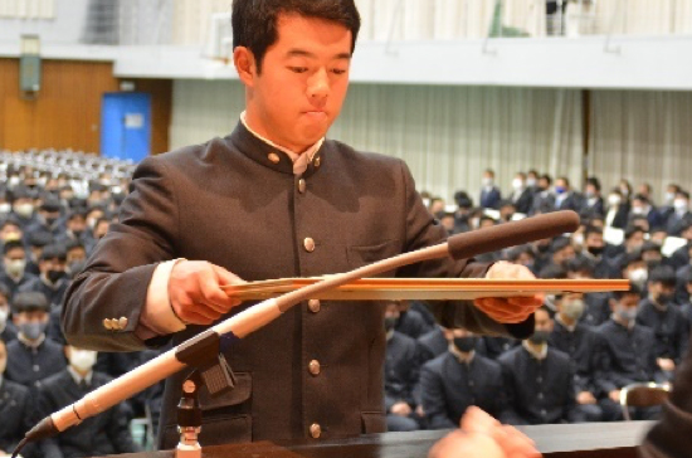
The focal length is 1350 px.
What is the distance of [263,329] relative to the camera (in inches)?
82.4

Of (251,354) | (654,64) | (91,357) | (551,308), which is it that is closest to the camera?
(251,354)

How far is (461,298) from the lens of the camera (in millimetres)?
1829

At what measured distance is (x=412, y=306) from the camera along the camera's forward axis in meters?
9.96

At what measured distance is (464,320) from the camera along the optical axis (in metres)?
2.13

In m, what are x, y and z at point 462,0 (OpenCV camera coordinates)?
(1.91, -3.75, 22.16)

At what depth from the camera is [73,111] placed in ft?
98.8

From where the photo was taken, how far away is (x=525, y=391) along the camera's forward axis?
876 centimetres

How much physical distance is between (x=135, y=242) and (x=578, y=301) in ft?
27.8

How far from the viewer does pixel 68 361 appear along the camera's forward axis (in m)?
8.56

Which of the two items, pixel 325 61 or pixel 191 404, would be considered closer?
pixel 191 404

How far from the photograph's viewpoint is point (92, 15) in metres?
31.1

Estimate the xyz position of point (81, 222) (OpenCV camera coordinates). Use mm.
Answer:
(-2761, -72, 14044)

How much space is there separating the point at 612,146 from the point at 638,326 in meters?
10.00

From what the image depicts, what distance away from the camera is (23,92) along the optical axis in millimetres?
29495

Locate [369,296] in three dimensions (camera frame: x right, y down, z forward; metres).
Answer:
(0.03, 0.08, 1.57)

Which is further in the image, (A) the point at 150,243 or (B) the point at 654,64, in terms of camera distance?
(B) the point at 654,64

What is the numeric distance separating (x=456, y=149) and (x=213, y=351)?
71.2 ft

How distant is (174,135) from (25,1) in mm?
4496

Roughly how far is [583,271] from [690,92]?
27.3 feet

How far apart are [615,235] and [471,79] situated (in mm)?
3895

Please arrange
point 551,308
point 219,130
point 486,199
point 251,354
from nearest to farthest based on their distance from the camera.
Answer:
point 251,354 < point 551,308 < point 486,199 < point 219,130

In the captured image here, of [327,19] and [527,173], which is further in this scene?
[527,173]
